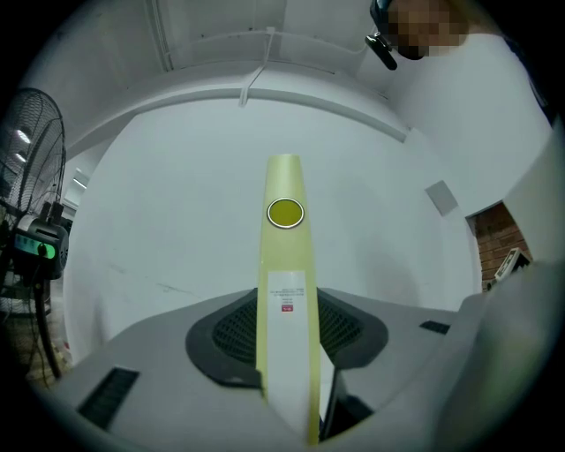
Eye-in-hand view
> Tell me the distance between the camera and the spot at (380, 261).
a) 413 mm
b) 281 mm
a) 413 mm
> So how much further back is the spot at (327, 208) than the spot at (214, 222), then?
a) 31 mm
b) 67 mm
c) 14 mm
b) 67 mm
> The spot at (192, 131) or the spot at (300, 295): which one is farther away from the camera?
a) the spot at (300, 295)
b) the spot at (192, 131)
b) the spot at (192, 131)
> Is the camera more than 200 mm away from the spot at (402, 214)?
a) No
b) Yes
b) Yes
